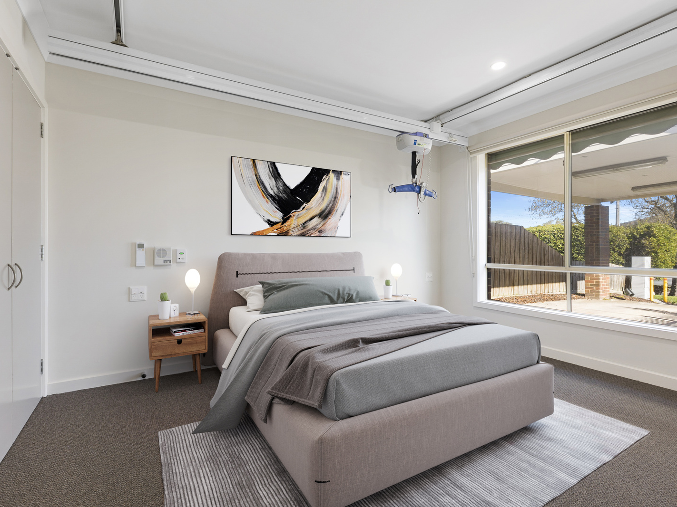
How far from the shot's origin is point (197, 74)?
282cm

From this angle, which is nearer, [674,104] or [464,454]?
[464,454]

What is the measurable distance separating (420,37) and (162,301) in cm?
292

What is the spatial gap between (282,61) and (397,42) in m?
0.97

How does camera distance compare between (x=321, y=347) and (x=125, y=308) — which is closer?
(x=321, y=347)

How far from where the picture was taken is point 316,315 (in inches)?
101

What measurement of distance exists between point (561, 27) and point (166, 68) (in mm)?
2958

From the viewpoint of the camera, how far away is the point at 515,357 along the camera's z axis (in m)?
2.18

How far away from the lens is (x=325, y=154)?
3.96 metres

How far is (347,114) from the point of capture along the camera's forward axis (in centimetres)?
360

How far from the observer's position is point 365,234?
4.26 m

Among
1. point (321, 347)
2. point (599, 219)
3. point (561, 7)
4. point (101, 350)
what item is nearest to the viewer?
point (321, 347)

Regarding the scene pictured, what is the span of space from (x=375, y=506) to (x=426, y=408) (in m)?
0.48

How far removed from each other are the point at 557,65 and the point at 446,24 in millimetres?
1161

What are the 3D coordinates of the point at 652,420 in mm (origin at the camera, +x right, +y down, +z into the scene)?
(2085, 1114, 2386)

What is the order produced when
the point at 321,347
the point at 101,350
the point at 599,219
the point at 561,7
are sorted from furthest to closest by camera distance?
1. the point at 599,219
2. the point at 101,350
3. the point at 561,7
4. the point at 321,347

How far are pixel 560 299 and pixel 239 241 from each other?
3.42m

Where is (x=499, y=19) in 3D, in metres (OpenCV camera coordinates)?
(1.13, -1.64, 2.48)

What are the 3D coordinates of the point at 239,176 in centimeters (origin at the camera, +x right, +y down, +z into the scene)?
(-98, -76, 343)

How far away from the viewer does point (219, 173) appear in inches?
132

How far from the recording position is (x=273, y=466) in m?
1.82

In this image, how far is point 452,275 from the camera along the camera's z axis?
15.6 ft

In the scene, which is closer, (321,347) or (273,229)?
(321,347)
